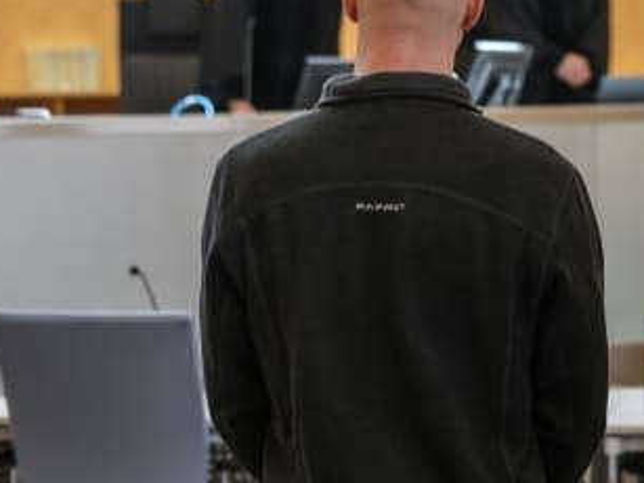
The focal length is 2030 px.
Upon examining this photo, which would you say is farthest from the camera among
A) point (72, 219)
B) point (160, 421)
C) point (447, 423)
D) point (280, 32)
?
point (280, 32)

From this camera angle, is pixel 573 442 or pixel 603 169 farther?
pixel 603 169

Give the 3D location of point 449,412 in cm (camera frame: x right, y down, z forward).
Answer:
(12, 16, 185)

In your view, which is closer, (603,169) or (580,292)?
(580,292)

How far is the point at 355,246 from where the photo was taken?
74.2 inches

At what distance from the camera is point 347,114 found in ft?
6.28

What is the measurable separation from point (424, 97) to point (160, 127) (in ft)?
12.8

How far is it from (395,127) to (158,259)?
12.9 ft

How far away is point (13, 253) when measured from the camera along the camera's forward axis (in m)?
5.54

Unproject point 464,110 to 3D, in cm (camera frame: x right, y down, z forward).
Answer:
(13, -12, 192)

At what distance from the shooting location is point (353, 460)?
1.87m

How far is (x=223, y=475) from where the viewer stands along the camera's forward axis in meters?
4.20

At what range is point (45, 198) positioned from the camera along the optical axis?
18.3ft

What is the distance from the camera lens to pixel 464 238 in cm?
186

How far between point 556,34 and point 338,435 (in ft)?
22.7

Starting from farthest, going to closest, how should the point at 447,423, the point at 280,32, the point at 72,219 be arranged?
the point at 280,32 → the point at 72,219 → the point at 447,423

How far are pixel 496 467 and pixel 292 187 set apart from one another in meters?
0.32

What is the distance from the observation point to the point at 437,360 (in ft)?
6.11

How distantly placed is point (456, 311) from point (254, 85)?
6079 millimetres

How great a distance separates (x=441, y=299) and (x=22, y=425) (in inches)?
86.6

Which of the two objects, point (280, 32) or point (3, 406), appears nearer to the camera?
point (3, 406)

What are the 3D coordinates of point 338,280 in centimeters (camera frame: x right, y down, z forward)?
(2, 4, 189)

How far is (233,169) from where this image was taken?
194 cm
